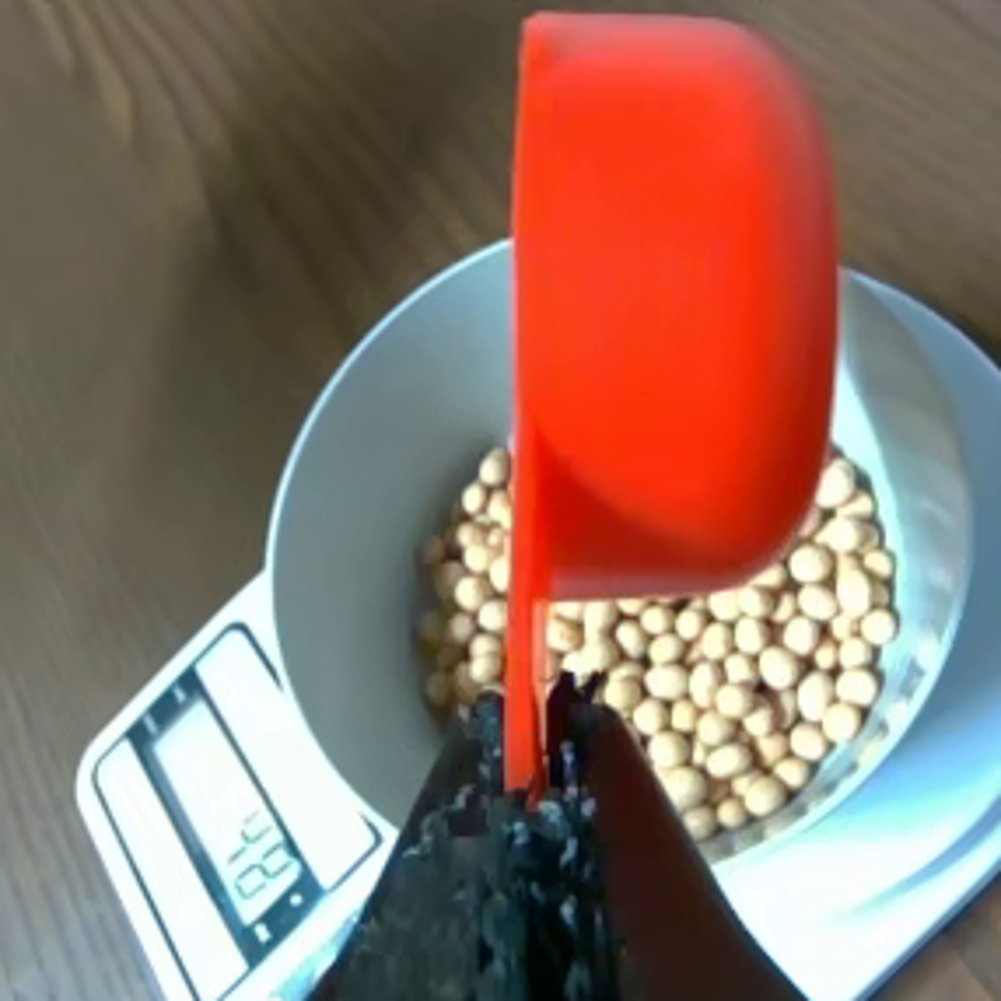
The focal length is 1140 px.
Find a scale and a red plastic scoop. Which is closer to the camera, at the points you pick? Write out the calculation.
Scale: at (239, 834), depth ≈ 25.3 cm
Red plastic scoop: at (673, 187), depth ≈ 9.9 cm
Compare the depths: 9.9 < 25.3
Closer to the camera: red plastic scoop
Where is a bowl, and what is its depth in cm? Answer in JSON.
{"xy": [418, 397], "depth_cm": 22.8}
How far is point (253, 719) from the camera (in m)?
0.26
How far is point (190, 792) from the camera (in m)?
0.26
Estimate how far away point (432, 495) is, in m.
0.23
